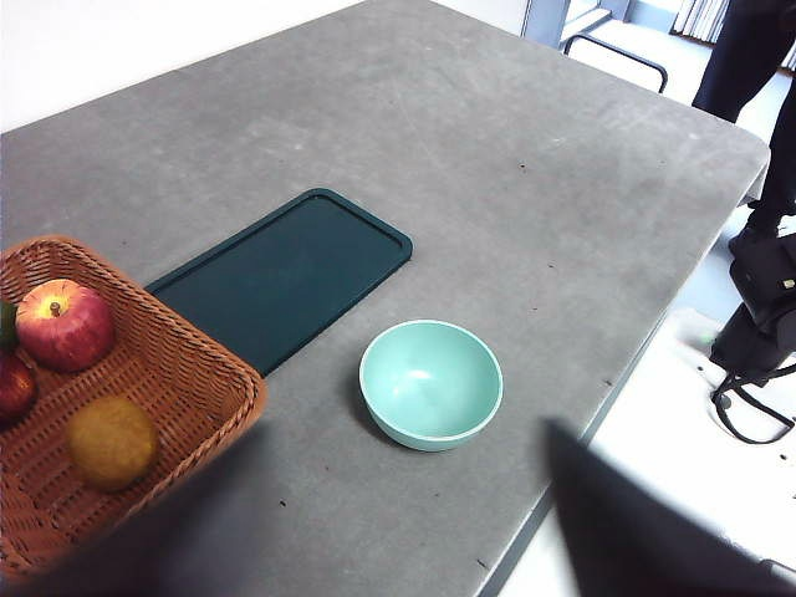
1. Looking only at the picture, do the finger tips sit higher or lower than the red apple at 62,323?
The finger tips are lower in the picture.
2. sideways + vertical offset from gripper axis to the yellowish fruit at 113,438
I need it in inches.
Aligning the claw with the yellowish fruit at 113,438 in the gripper frame takes 8.4 in to the left and 6.5 in down.
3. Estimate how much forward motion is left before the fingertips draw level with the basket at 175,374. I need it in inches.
Still 12.9 in.
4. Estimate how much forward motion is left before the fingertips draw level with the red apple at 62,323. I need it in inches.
Still 12.2 in.
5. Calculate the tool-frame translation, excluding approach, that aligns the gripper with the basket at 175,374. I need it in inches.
The in-plane displacement from the gripper axis to the basket at 175,374 amounts to 7.8 in to the left and 6.3 in down.
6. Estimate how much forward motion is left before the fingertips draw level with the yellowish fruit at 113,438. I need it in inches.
Still 9.6 in.
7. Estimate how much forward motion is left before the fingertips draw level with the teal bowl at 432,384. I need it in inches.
Still 14.0 in.
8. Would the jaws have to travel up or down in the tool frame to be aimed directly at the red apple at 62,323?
Shift down.
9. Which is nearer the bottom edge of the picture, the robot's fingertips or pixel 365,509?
Pixel 365,509 is closer to the bottom edge than the robot's fingertips.
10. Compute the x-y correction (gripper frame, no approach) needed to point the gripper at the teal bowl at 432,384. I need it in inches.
It's 0.9 in to the right and 7.3 in down in the gripper's frame.
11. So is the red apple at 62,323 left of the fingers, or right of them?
My answer: left.
